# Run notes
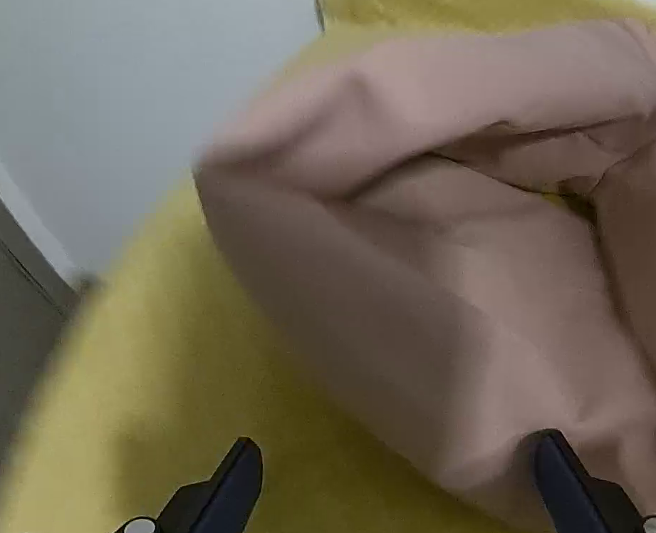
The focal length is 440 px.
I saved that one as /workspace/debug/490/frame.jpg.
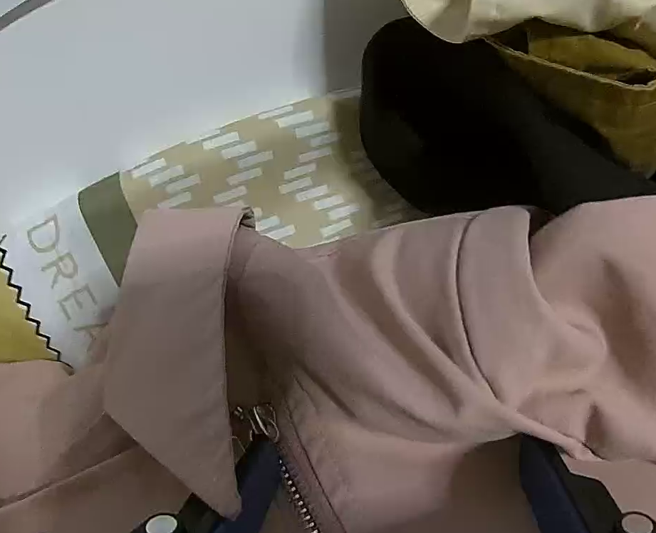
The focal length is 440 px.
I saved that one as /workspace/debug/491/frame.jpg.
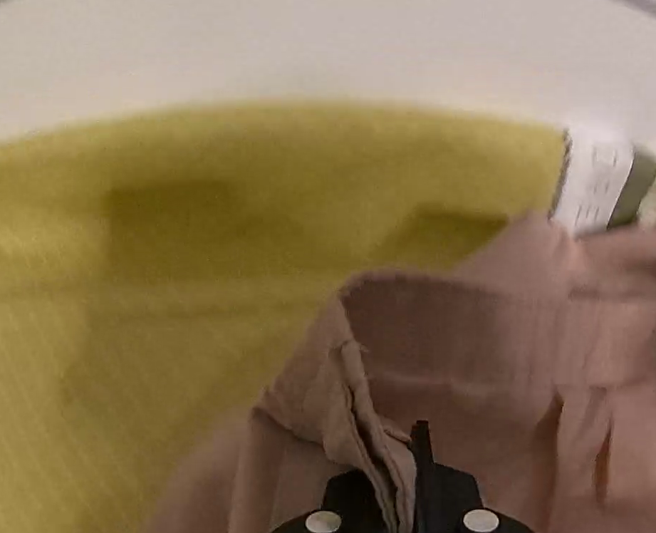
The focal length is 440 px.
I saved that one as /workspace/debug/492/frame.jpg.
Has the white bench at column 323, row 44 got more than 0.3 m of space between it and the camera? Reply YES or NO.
NO.

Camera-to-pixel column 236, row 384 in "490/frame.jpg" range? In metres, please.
About 0.173 m.

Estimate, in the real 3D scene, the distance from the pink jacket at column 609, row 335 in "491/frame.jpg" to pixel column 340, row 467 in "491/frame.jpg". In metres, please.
About 0.079 m.

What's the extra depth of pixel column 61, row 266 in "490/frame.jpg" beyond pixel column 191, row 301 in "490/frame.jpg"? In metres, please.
About 0.980 m.

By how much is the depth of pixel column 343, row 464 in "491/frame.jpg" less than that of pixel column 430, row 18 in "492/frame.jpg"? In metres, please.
0.079 m.

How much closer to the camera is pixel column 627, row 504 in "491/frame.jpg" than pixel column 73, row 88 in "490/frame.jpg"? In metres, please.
0.572 m.

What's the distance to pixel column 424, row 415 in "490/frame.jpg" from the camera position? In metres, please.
About 0.106 m.

